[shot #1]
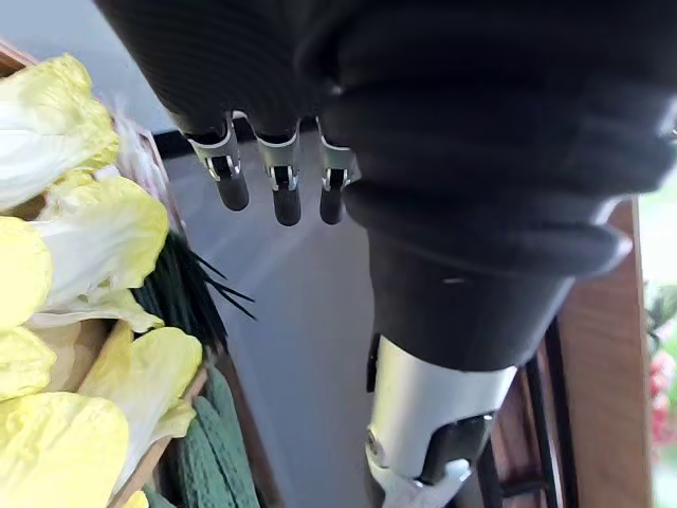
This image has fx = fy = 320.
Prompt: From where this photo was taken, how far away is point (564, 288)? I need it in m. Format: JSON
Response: {"value_m": 0.068}

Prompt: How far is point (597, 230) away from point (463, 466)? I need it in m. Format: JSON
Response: {"value_m": 0.062}

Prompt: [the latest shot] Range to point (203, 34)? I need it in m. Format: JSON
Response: {"value_m": 0.066}

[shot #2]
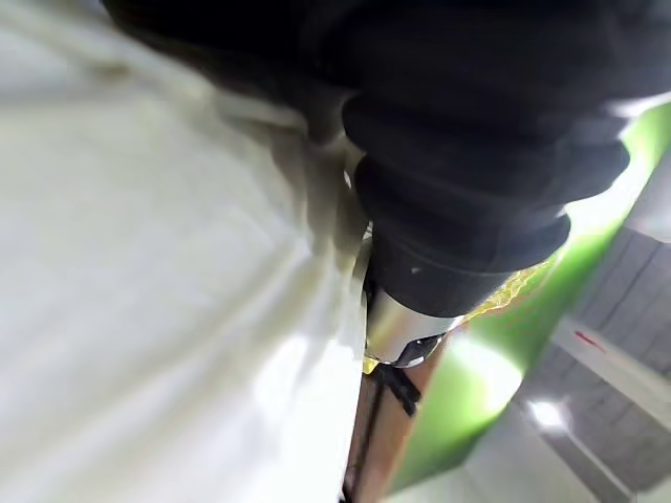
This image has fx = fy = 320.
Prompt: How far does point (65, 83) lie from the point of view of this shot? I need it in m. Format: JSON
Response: {"value_m": 0.111}

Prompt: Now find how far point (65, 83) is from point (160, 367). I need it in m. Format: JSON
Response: {"value_m": 0.107}

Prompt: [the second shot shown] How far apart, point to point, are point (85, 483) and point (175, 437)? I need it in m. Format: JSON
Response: {"value_m": 0.026}

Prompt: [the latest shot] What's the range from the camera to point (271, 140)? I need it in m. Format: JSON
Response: {"value_m": 0.155}

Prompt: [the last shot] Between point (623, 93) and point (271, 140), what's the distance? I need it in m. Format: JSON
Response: {"value_m": 0.131}

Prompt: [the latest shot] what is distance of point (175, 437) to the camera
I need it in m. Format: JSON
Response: {"value_m": 0.115}

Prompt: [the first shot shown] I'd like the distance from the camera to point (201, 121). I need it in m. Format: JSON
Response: {"value_m": 0.098}

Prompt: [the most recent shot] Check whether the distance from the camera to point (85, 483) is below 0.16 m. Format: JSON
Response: {"value": true}

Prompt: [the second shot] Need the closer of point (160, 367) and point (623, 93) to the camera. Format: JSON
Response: {"value": "point (623, 93)"}

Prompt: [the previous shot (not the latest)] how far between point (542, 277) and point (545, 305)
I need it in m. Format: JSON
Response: {"value_m": 0.009}

